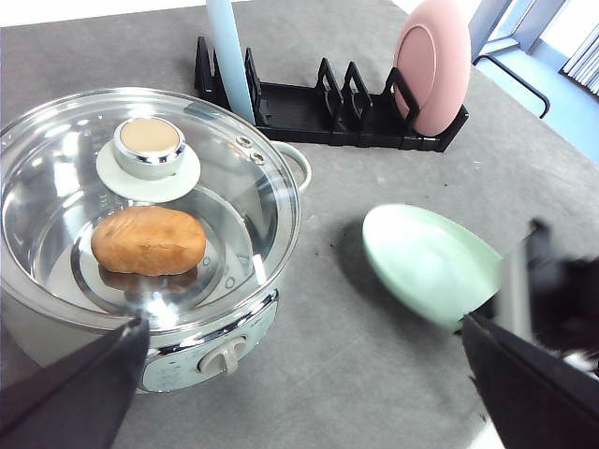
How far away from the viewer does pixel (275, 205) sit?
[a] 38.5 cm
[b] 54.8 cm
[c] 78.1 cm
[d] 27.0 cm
[a] 38.5 cm
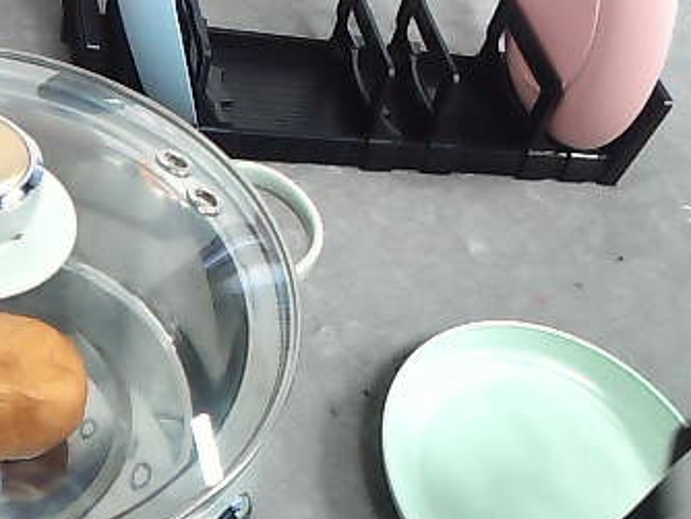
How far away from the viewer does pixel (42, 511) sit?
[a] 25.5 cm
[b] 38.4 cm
[b] 38.4 cm
